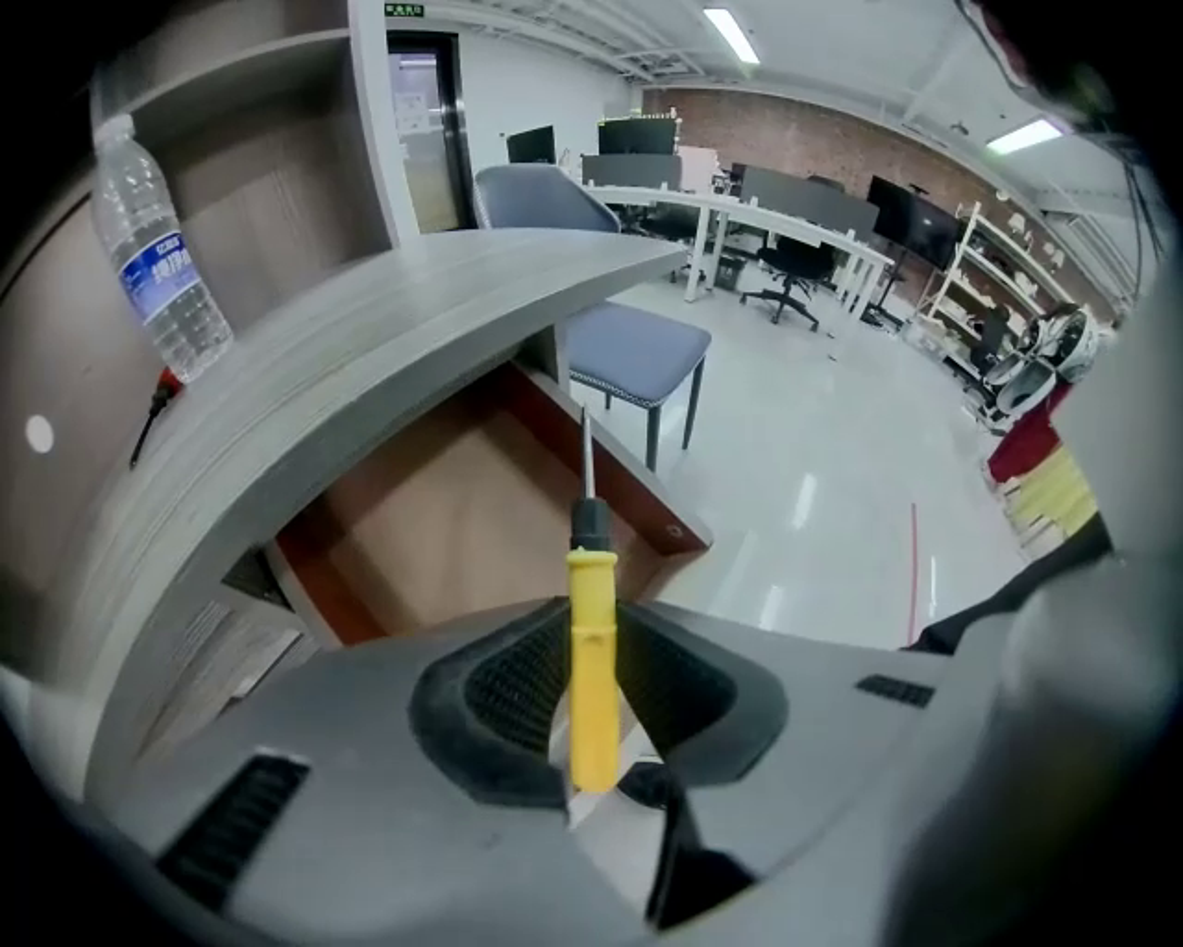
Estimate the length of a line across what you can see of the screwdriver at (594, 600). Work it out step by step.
Physical size: about 1.8 cm
Opposite edges: (570, 601), (617, 600)
Apparent size = sqrt((617 - 570)^2 + (601 - 600)^2) = 47 px
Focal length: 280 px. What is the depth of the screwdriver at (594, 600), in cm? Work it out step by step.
Depth = focal length * physical size / apparent size = 280 * 1.8 / 47 = 10.7 cm
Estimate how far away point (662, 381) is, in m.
0.562
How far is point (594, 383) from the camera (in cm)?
57.5
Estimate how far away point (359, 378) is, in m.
0.061
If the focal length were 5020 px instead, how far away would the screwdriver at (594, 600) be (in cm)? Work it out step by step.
Depth = focal length * physical size / apparent size = 5020 * 1.8 / 47 = 192.3 cm
